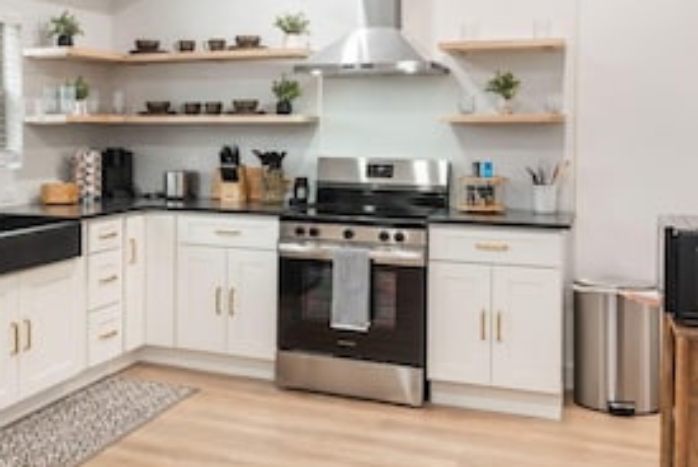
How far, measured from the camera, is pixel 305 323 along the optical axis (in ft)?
13.9

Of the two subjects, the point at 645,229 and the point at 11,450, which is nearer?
the point at 11,450

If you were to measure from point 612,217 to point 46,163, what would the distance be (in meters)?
3.27

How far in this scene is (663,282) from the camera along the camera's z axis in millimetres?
2355

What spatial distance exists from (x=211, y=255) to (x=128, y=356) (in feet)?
2.65

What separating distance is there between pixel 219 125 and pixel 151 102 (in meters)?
0.52

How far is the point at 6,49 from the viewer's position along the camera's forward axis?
169 inches

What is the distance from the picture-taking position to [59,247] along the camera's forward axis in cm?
374

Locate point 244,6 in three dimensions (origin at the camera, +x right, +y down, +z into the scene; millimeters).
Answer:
(-674, -1459, 4924)

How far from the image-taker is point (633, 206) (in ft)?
14.5

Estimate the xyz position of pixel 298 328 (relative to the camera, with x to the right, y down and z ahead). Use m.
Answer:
(-0.28, 0.49, 4.26)

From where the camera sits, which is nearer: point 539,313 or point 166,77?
point 539,313

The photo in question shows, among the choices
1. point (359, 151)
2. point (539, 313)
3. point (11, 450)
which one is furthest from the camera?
point (359, 151)

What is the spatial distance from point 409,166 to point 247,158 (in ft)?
3.49

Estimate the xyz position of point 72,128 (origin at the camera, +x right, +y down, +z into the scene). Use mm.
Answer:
(-1782, -676, 4896)

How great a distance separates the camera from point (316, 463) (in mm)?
3412

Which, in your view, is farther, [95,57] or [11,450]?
[95,57]

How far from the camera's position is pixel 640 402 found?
4145mm

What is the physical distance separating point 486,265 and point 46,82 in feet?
9.11

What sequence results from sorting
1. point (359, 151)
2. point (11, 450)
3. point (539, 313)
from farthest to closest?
point (359, 151)
point (539, 313)
point (11, 450)

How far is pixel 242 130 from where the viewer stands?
503 centimetres

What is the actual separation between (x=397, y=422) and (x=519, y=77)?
2.00m

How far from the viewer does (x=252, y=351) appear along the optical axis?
14.5 feet
